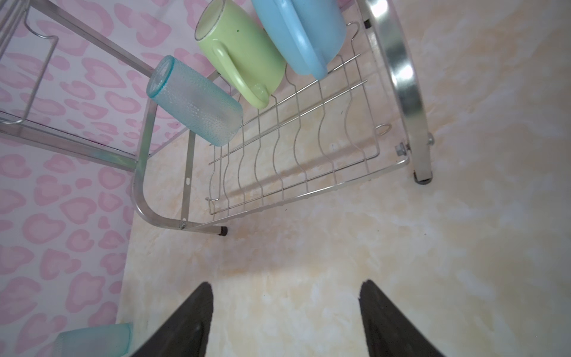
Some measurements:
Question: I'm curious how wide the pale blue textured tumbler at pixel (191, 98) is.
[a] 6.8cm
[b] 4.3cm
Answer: a

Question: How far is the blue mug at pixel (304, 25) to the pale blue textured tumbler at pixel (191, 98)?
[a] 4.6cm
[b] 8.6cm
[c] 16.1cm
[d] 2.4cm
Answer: c

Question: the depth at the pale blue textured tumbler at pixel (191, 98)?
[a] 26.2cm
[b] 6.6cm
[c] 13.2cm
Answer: a

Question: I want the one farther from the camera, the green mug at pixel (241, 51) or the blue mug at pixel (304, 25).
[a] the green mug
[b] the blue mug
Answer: a

